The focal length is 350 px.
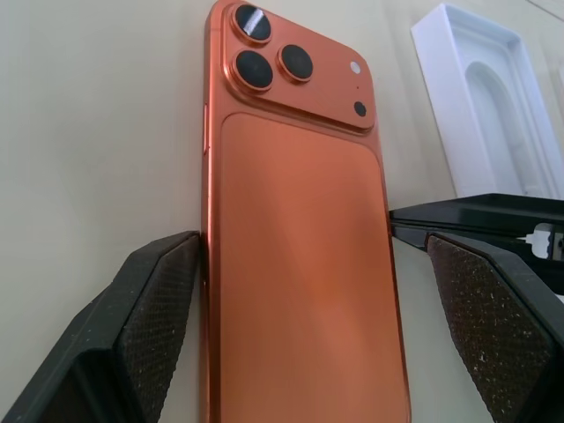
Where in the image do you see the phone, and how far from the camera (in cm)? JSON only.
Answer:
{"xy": [294, 256], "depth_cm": 10.6}

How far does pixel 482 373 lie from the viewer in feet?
0.239

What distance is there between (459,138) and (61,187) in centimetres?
18.5

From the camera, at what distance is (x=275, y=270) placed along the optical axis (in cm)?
10.1

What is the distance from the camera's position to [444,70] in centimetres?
18.9

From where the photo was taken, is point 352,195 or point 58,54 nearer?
point 58,54

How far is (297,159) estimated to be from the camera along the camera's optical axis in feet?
0.375

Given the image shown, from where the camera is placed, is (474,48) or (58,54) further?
(474,48)

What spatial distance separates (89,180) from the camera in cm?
9.5

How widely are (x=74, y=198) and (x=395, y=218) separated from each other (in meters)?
0.111

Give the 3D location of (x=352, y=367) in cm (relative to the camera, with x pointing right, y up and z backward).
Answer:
(2.2, -4.9, -11.0)

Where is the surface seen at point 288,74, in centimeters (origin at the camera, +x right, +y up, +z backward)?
(0.2, 4.6, -11.6)

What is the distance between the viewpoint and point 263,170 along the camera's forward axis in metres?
0.106

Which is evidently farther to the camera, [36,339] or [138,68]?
[138,68]

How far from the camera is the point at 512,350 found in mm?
64

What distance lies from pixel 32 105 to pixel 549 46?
0.411 meters

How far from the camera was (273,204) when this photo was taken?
105mm

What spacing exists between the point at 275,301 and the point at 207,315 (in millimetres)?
20
